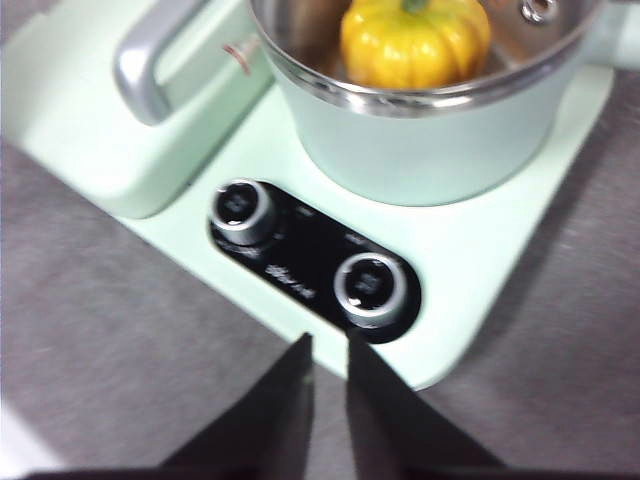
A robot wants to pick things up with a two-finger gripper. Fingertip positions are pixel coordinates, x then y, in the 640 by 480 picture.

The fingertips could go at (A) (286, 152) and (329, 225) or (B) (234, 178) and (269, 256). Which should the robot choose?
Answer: B

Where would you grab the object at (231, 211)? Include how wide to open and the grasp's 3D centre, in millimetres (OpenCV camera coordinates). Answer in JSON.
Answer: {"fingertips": [[219, 168], [279, 271]], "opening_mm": 80, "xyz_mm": [-46, -12, 258]}

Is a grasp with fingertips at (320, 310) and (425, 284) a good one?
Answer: Yes

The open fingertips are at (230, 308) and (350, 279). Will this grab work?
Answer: No

